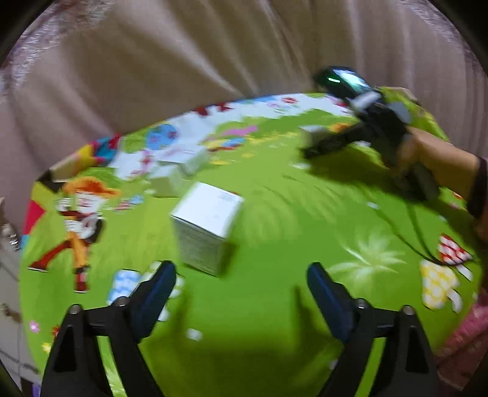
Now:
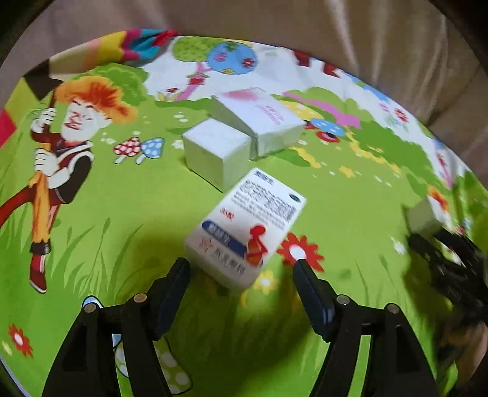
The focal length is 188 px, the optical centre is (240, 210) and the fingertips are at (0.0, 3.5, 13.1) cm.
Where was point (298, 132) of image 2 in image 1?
[207, 152]
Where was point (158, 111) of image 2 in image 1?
[132, 185]
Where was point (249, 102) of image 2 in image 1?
[176, 153]
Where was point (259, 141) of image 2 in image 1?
[184, 167]
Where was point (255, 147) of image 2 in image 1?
[182, 169]
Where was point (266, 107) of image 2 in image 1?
[186, 151]
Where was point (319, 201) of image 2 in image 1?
[232, 176]
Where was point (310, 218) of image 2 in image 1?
[228, 185]
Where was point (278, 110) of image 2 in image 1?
[194, 149]
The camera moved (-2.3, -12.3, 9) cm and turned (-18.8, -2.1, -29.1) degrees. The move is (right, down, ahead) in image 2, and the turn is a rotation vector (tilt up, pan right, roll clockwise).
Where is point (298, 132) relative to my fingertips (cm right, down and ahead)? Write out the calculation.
Match in image 1: (207, 152)
Lens distortion: small
With the camera's turn undone = (207, 152) rotated by (18.8, 2.1, 29.1) degrees = (264, 67)
Shift in y = 67 - 132 = -65 px
Pixels from centre = 67 - 210 = -143 px
Depth = (focal length * move down - pixels from centre * move ahead) / shift = (188 * (-12.3) - (-143) * 9) / (-65) = (-2312.4 - (-1287)) / (-65) = -1025.4 / (-65) = 15.8 cm
Right of the camera: about 5.4 cm
Down from the camera: about -7.2 cm
Offset = (right, down, depth) - fingertips = (5.4, -7.2, 15.8) - (0.0, 3.5, 13.1) = (5.4, -10.7, 2.7) cm
Is that point where the fingertips would close? no
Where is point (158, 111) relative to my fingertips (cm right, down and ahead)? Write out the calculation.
Match in image 1: (132, 185)
Lens distortion: significant, but it mostly cancels in the depth
With the camera's turn undone = (132, 185) rotated by (18.8, 2.1, 29.1) degrees = (171, 63)
Shift in y = 63 - 111 = -48 px
Pixels from centre = 63 - 210 = -147 px
Depth = (focal length * move down - pixels from centre * move ahead) / shift = (188 * (-12.3) - (-147) * 9) / (-48) = (-2312.4 - (-1323)) / (-48) = -989.4 / (-48) = 20.6 cm
Right of the camera: about -10.8 cm
Down from the camera: about -13.0 cm
Offset = (right, down, depth) - fingertips = (-10.8, -13.0, 20.6) - (0.0, 3.5, 13.1) = (-10.8, -16.5, 7.5) cm
Is that point where the fingertips would close? no
